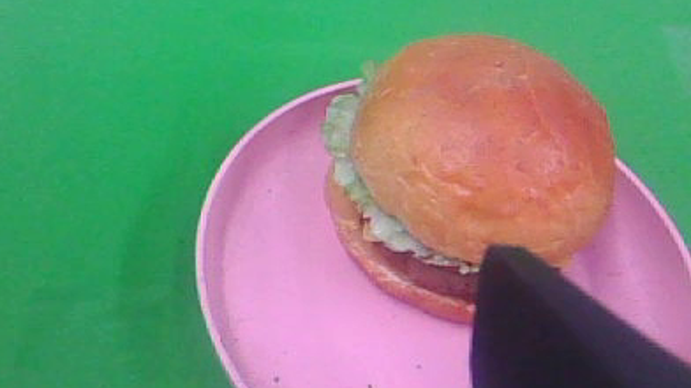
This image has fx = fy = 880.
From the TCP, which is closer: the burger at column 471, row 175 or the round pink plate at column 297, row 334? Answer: The burger.
